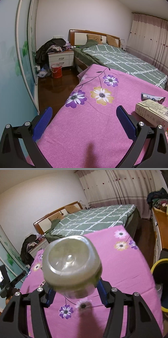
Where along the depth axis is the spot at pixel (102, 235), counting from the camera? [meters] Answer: approximately 0.416 metres
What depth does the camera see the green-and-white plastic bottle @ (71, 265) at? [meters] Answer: approximately 0.071 metres
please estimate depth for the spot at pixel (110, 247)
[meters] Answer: approximately 0.335 metres
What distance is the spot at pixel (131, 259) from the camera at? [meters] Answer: approximately 0.248 metres
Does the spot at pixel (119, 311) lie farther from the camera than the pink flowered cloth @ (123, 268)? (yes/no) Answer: no
